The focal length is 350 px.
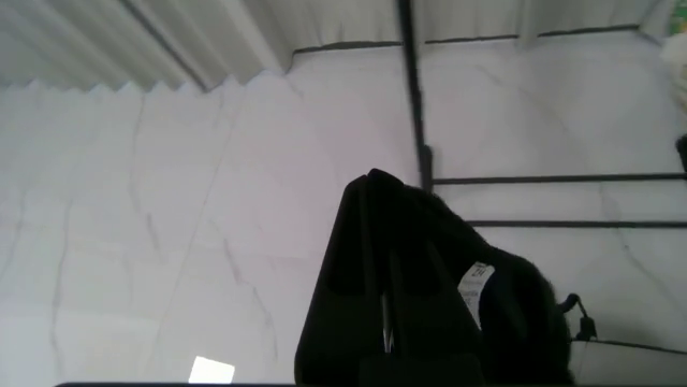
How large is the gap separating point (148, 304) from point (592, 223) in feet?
4.70

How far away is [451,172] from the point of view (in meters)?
1.14

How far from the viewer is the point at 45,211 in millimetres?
1544

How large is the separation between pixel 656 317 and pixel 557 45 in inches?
35.91

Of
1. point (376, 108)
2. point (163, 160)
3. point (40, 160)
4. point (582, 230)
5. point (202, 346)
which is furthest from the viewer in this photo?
point (40, 160)

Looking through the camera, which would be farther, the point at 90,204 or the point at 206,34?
the point at 90,204

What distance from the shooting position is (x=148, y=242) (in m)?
1.33

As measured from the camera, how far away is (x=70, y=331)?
1.26 meters

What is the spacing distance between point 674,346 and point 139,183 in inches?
71.15

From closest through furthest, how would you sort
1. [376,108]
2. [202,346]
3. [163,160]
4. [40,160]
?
[202,346] < [376,108] < [163,160] < [40,160]

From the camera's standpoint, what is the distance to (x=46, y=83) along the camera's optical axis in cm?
187.9

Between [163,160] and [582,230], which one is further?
[163,160]

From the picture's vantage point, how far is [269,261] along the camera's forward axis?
3.833 feet

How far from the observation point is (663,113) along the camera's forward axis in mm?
1032

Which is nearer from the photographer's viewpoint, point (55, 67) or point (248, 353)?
point (248, 353)

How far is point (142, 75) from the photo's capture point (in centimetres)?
162.3

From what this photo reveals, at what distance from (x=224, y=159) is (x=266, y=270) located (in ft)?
1.68

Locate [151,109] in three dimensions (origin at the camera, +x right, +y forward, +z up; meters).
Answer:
(-0.890, 1.631, 0.411)

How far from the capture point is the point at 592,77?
3.735 ft

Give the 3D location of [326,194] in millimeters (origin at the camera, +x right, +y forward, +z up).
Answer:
(-48, 1223, 8)

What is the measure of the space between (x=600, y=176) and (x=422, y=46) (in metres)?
0.77

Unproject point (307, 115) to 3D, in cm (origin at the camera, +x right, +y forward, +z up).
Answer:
(-13.2, 139.1, 32.1)

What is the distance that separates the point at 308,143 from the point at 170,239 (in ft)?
2.08
